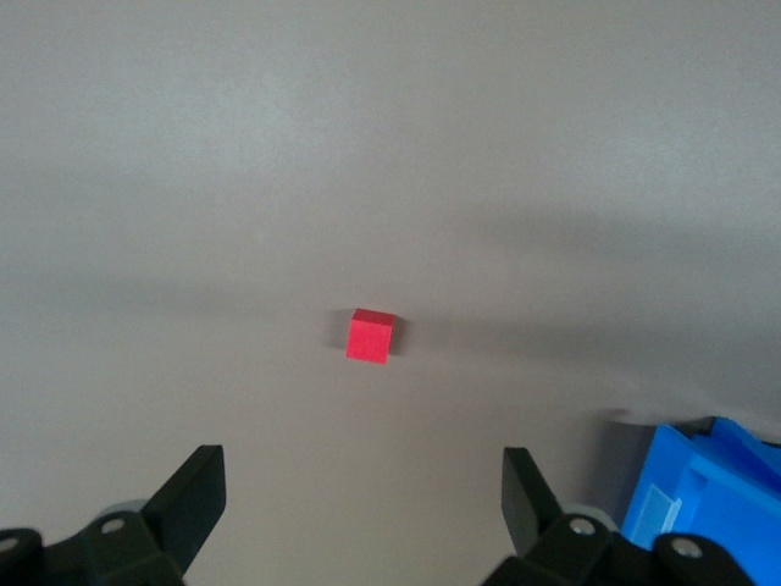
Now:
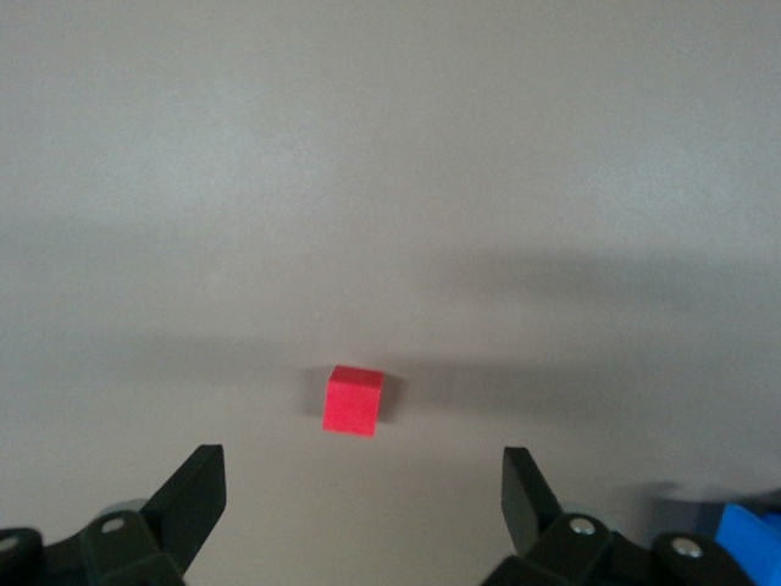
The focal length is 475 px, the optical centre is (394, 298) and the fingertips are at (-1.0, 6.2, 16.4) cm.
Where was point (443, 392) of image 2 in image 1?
[442, 332]
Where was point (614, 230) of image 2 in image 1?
[611, 199]
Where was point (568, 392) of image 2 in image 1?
[544, 335]
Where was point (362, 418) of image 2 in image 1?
[377, 350]
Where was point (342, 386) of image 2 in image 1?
[362, 325]
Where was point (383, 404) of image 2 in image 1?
[393, 340]
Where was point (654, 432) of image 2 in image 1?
[611, 370]
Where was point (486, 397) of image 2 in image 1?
[477, 336]
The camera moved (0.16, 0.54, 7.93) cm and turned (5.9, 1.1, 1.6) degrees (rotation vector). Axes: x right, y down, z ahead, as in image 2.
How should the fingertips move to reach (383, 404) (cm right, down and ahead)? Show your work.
Match in image 1: (393, 340)
Lens distortion: small
Corrected for the turn = (393, 340) rotated by (-5.9, -1.1, -1.6) degrees = (386, 390)
Shift in y = 390 − 404 = -14 px
Pixels from centre = 390 − 298 = 92 px
Depth = (focal length × move down − pixels from centre × move ahead) ÷ shift = (475 × 0.54 − 92 × 7.93) ÷ (-14) = (256.5 − 729.56) ÷ (-14) = -473.06 ÷ (-14) = 33.8 cm
Right of the camera = (x − centre x) × depth ÷ focal length = (383 − 394) × 33.8 ÷ 475 = -0.8 cm
Down from the camera = (y − centre y) × depth ÷ focal length = (404 − 298) × 33.8 ÷ 475 = 7.5 cm
From the fingertips = (right, down, depth) − fingertips = (-0.8, 7.5, 33.8) − (-1.0, 6.2, 16.4) = (0.2, 1.3, 17.4) cm
Between the fingers? no
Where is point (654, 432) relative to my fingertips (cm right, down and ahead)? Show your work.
Match in image 1: (611, 370)
Lens distortion: small
Corrected for the turn = (611, 370) rotated by (-5.9, -1.1, -1.6) degrees = (607, 414)
Shift in x = 607 − 654 = -47 px
Pixels from centre = 607 − 394 = 213 px
Depth = (focal length × move right − pixels from centre × move ahead) ÷ shift = (475 × 0.16 − 213 × 7.93) ÷ (-47) = (76 − 1689.09) ÷ (-47) = -1613.09 ÷ (-47) = 34.3 cm
Right of the camera ≈ 19.0 cm
Down from the camera ≈ 9.8 cm
From the fingertips = (right, down, depth) − fingertips = (19.0, 9.8, 34.3) − (-1.0, 6.2, 16.4) = (20.0, 3.6, 17.9) cm
Between the fingers? no
